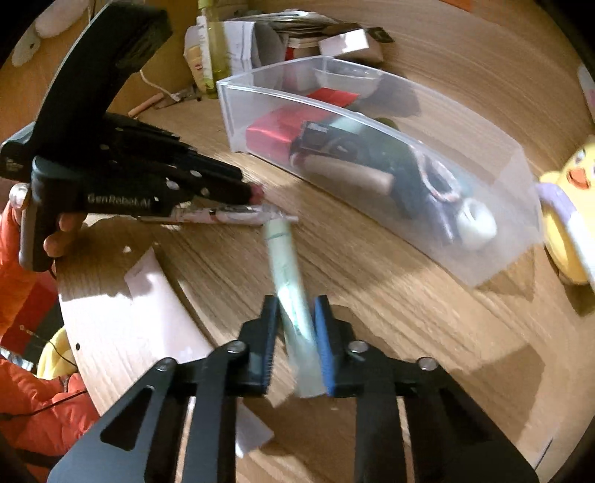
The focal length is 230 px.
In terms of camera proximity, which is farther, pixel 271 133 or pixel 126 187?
pixel 271 133

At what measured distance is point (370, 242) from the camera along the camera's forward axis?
0.505 ft

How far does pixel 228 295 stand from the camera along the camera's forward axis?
0.438 feet

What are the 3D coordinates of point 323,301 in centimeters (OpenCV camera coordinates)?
(1.5, 2.7, 11.3)

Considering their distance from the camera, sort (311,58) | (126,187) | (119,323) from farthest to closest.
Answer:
(311,58)
(119,323)
(126,187)

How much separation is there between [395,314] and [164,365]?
12.3 cm

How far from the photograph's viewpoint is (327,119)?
12.2 cm

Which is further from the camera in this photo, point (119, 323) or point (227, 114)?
point (227, 114)

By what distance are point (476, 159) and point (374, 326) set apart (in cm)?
21.9

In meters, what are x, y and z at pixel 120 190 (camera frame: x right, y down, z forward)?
(-0.076, -0.025, 0.078)

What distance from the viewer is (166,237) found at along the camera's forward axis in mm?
158

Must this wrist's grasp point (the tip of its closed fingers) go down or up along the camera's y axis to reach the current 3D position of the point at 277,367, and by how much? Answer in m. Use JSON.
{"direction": "down", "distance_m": 0.028}

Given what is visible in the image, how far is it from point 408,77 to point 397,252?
0.972 ft

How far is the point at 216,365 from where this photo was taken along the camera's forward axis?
0.220 ft

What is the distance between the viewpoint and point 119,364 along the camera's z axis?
103mm

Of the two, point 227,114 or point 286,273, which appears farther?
point 227,114

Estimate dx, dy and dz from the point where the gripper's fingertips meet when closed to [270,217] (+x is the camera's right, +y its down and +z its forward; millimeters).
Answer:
(-16, -56, 24)

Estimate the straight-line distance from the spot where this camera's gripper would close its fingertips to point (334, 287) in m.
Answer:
0.03

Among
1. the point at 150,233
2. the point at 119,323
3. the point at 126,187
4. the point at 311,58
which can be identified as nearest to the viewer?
the point at 126,187

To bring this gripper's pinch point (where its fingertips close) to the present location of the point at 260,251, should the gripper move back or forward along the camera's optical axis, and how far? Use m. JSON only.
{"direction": "forward", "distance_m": 0.021}

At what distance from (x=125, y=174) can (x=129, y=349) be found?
0.351ft

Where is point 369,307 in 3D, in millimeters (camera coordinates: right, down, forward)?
(45, 36, 128)

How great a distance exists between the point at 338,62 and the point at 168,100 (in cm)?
32.9

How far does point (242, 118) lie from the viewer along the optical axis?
17.1cm

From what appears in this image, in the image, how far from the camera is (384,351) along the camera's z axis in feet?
0.37

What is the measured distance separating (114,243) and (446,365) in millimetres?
265

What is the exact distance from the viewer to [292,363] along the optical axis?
0.10 metres
